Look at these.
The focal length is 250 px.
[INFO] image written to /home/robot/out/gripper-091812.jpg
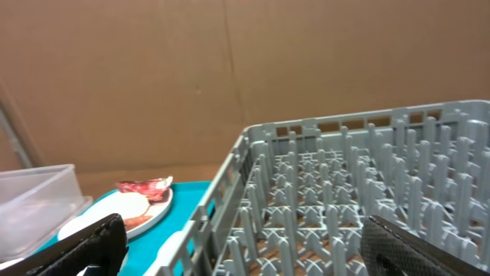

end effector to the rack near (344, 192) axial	26.7 centimeters
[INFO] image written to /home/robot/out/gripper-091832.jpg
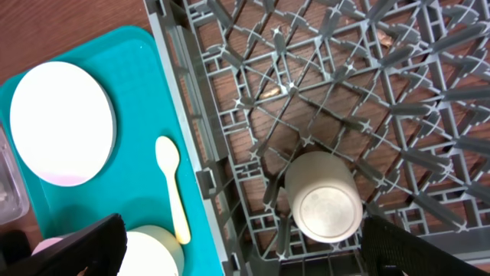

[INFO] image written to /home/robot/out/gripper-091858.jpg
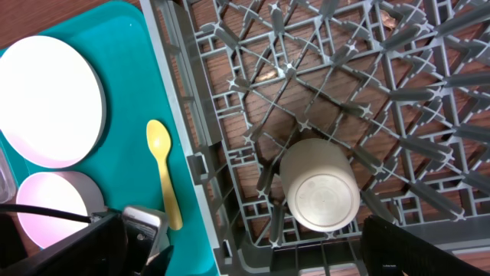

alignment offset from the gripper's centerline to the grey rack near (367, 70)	right by 13.9 centimeters; up by 2.4 centimeters
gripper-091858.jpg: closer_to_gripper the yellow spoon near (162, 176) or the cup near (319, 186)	the cup
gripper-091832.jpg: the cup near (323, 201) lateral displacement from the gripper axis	right by 6.5 centimeters
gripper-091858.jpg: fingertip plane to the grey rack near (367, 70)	21.2 centimeters
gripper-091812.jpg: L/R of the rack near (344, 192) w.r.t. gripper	right
